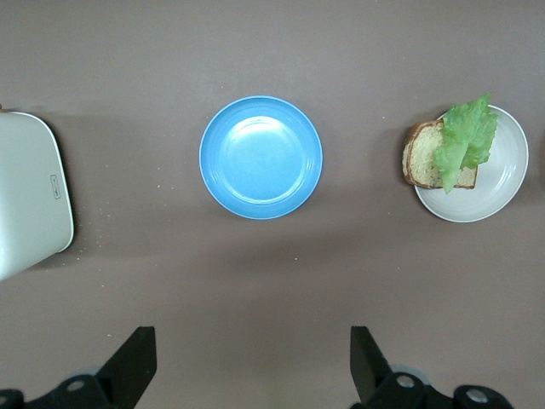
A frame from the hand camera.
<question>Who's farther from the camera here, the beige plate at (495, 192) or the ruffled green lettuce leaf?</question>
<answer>the beige plate</answer>
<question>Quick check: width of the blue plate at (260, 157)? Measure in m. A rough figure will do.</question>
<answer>0.20m</answer>
